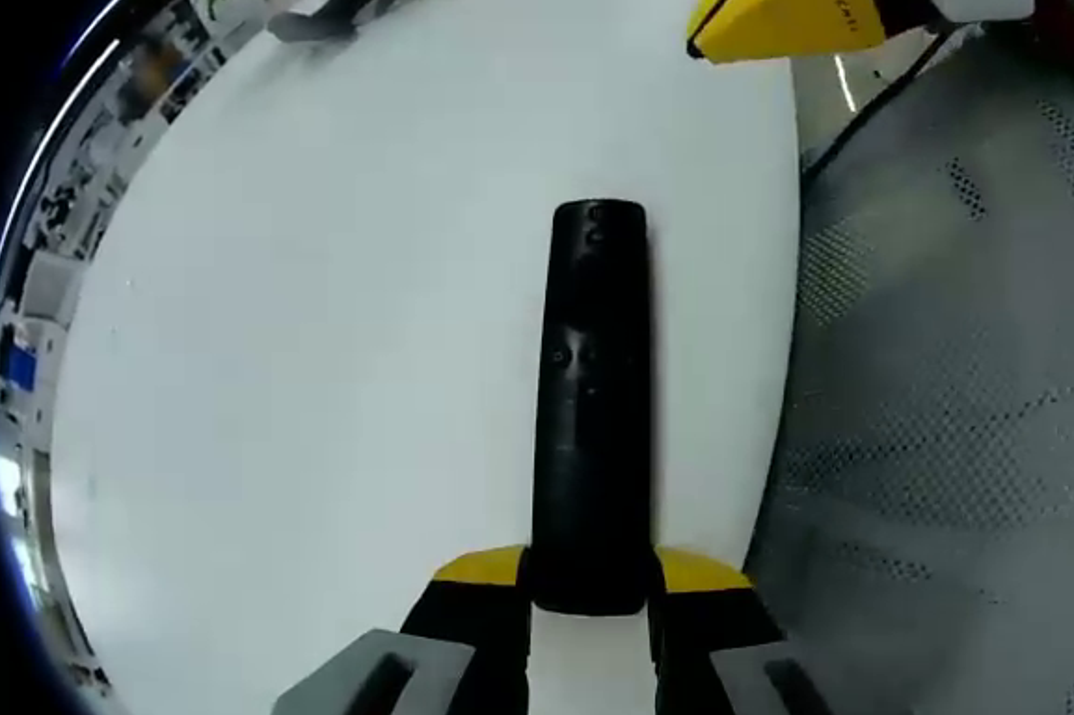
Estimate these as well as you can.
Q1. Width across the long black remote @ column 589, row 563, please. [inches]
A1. Approx. 1.4 inches.

